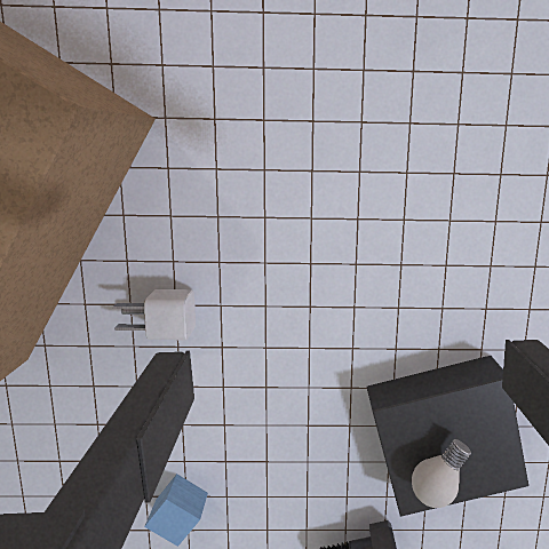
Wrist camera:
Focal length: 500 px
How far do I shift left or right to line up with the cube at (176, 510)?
93 mm left.

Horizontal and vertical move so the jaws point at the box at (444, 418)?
68 mm right, 96 mm down.

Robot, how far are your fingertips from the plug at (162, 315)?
171 mm.

